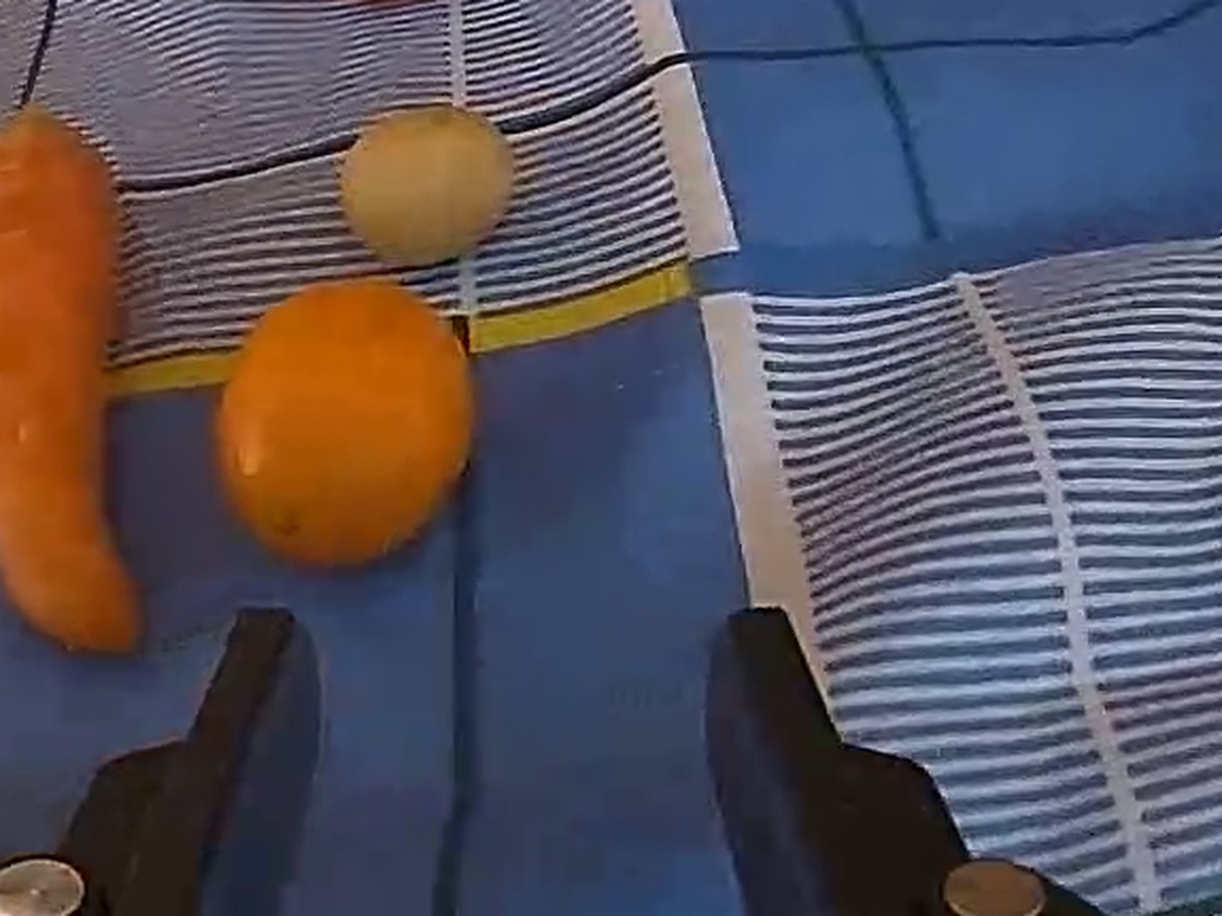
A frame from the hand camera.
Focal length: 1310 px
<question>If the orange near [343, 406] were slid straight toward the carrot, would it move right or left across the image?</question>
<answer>left</answer>
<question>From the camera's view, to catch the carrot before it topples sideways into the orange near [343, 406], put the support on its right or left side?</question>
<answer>right</answer>
